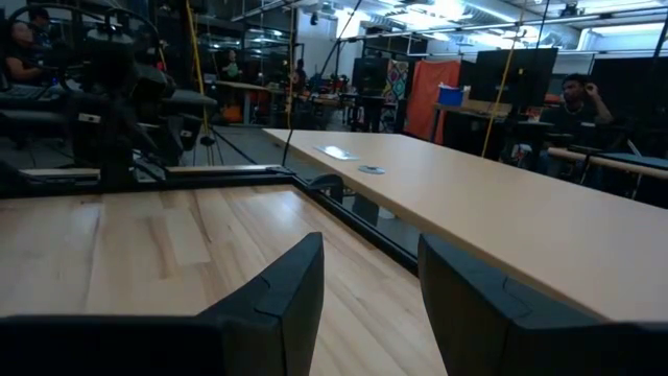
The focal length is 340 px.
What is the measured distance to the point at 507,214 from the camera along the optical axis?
691 millimetres

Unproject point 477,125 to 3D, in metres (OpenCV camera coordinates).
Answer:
(1.400, -0.627, 3.332)

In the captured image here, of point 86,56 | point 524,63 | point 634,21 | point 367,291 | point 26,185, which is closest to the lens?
point 367,291

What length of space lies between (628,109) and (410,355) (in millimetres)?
3307

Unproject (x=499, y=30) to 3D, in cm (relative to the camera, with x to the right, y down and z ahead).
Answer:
(261.1, -253.0, 535.4)

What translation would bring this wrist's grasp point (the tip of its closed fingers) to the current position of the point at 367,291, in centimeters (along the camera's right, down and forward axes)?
(3.1, 11.3, 32.6)

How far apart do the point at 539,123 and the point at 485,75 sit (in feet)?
2.034

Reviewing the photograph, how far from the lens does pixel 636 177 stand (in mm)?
2225

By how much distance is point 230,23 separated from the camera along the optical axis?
17.421 feet

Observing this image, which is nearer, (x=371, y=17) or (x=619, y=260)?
(x=619, y=260)

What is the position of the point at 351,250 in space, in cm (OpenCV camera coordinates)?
(2.5, 9.7, 54.2)

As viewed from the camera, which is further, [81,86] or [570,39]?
[570,39]

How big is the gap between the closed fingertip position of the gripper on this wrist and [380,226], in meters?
0.604

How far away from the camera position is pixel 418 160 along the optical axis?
46.63 inches

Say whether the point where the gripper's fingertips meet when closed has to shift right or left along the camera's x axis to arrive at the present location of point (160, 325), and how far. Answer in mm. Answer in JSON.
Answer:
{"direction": "left", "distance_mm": 29}

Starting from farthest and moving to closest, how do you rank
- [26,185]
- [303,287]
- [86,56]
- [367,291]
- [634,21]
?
[634,21]
[26,185]
[86,56]
[367,291]
[303,287]

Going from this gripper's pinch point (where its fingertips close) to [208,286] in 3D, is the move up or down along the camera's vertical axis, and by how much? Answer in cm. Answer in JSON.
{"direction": "down", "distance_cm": 9.8}

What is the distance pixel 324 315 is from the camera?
38.0 centimetres

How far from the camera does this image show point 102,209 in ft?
1.901

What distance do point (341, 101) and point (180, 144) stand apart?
461.1 centimetres

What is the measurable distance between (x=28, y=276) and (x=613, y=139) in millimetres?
3411

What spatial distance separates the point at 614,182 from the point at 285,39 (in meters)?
4.905

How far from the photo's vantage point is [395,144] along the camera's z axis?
1.485 m

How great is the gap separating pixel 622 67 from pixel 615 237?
2.986 metres

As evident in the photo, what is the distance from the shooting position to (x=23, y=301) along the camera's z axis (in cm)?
34.6

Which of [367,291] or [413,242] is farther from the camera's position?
[413,242]

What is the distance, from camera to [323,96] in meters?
5.082
